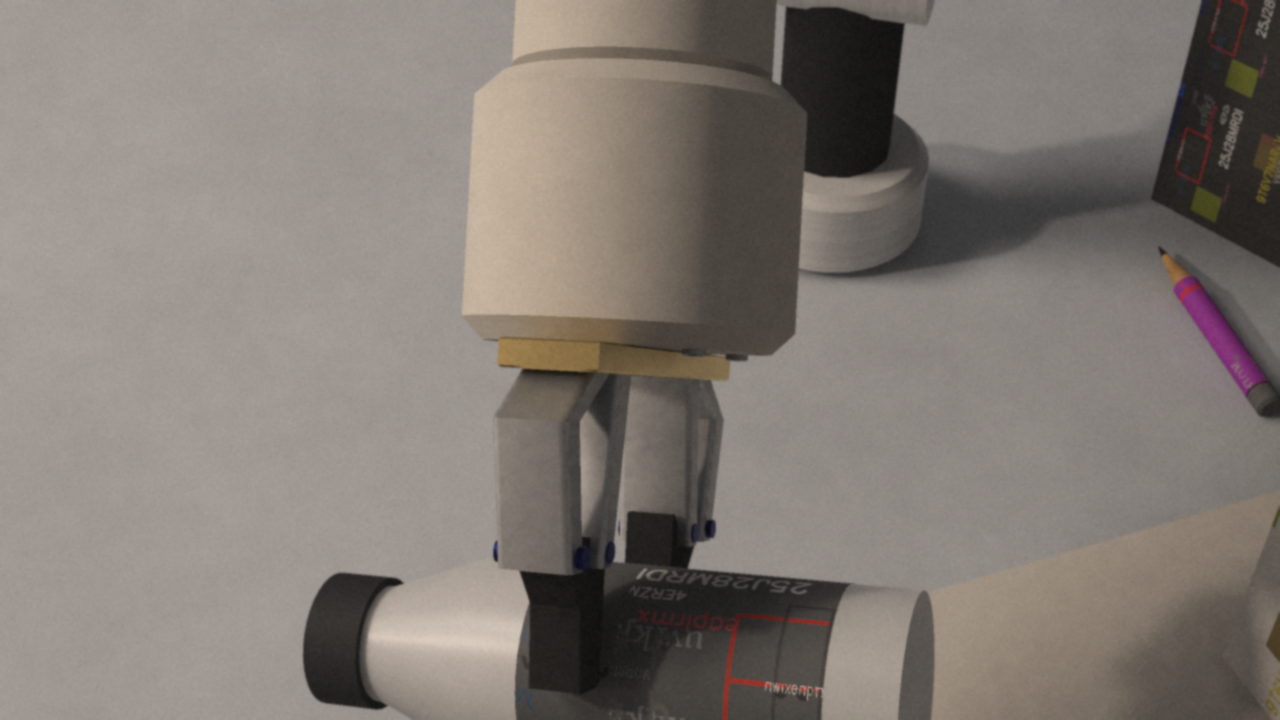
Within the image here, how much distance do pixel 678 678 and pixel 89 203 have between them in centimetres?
39.5

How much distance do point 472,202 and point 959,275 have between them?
29.8 cm

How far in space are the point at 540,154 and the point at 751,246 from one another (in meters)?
0.05

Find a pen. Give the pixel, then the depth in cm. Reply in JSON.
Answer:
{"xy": [1223, 339], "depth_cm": 58.4}

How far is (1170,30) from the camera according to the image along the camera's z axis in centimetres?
74.1

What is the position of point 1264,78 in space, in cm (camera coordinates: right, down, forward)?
(21.4, -9.7, 59.1)

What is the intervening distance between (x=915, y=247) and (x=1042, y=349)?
0.219 ft

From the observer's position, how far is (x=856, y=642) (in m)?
0.34

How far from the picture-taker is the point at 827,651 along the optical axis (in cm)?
34.0

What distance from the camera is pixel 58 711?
0.48 m

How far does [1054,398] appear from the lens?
57.6cm

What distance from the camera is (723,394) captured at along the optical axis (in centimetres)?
57.7

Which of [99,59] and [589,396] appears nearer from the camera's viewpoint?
[589,396]

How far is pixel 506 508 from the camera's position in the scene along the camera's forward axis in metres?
0.33

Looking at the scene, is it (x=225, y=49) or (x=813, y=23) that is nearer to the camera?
(x=813, y=23)

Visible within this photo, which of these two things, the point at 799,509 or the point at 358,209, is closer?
the point at 799,509

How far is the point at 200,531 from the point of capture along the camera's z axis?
0.53m

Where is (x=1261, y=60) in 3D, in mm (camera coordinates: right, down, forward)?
(212, -102, 588)
